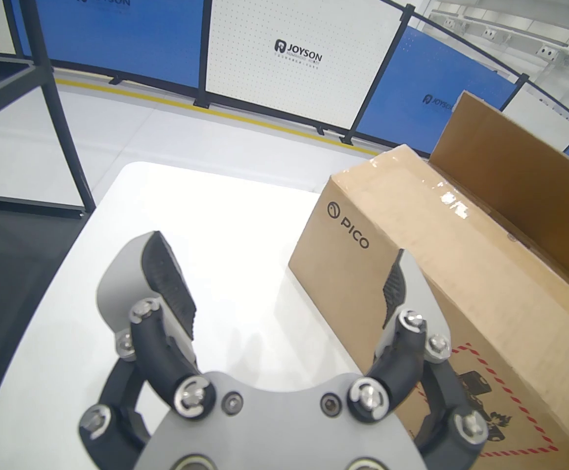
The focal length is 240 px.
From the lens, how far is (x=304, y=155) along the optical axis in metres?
2.051

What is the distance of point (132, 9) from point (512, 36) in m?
5.201

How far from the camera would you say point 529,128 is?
98.00 inches

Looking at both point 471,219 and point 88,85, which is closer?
point 471,219

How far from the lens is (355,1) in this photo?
166.7 cm

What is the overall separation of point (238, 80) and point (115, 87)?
1060 mm

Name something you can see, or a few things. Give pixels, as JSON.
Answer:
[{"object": "box", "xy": [431, 275]}]

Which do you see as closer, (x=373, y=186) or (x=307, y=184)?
(x=373, y=186)

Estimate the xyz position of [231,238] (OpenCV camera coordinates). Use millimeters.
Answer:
(-83, 6, 368)

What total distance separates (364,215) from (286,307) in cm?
16.7

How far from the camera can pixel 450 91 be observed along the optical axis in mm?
2185

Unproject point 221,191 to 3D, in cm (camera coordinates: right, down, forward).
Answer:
(-11.7, -8.1, 43.5)

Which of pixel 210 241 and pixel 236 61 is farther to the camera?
pixel 236 61

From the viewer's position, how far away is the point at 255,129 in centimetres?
210.9

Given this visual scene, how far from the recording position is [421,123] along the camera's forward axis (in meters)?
2.423

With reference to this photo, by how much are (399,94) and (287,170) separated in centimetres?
141.1

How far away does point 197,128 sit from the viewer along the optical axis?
1848 mm

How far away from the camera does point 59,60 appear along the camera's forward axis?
1.747 m
